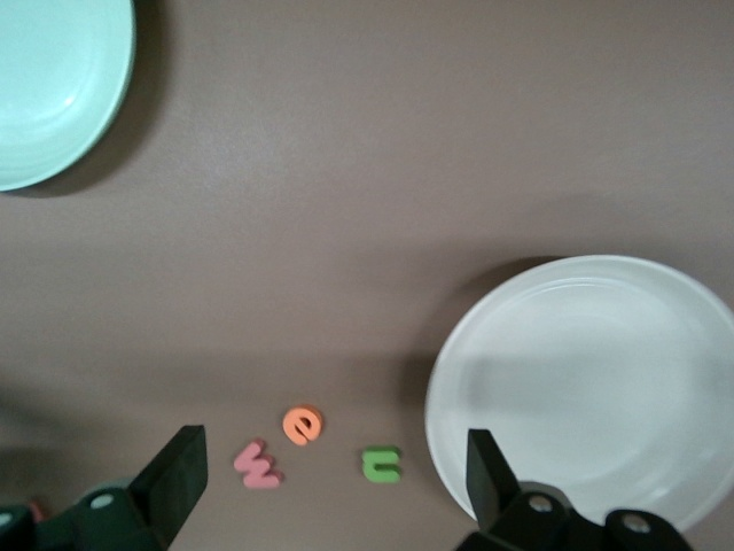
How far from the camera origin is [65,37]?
0.269 m

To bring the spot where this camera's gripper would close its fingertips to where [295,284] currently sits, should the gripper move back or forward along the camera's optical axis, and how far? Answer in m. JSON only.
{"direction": "forward", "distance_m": 0.129}

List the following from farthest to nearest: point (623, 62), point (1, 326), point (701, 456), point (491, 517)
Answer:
point (1, 326) → point (701, 456) → point (623, 62) → point (491, 517)

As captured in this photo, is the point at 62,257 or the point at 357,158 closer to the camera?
the point at 357,158

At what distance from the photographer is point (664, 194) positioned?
272 mm

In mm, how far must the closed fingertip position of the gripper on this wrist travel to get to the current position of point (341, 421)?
149

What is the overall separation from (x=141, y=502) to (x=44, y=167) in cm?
24.1

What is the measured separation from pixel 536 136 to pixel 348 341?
17.6cm

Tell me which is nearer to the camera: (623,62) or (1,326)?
(623,62)

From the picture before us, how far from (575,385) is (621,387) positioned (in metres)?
0.030

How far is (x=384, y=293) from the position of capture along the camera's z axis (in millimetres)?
291

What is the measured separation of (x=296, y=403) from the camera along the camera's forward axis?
30.6cm

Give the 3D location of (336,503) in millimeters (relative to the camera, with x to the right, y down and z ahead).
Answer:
(-24, 162, 317)

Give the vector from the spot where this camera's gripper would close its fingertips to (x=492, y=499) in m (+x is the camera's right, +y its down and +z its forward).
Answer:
(0.044, 0.000, -0.046)

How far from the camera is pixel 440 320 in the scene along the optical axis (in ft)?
0.956

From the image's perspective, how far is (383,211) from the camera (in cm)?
28.2

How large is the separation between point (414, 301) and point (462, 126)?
0.371 ft

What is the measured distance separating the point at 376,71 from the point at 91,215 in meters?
0.209

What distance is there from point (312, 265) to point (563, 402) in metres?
0.188

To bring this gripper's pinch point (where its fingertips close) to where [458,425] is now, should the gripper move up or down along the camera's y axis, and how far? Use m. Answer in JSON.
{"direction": "down", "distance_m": 0.038}

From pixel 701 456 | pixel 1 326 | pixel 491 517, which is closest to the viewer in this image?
pixel 491 517

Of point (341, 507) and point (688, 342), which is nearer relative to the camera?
point (688, 342)

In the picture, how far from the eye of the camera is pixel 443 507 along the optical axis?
31.3 cm

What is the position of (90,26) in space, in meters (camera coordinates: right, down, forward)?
(-0.170, -0.152, 0.267)

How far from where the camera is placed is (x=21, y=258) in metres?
0.300

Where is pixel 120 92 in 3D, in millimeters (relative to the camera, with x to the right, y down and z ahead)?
(-146, -108, 257)

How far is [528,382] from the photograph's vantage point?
290 mm
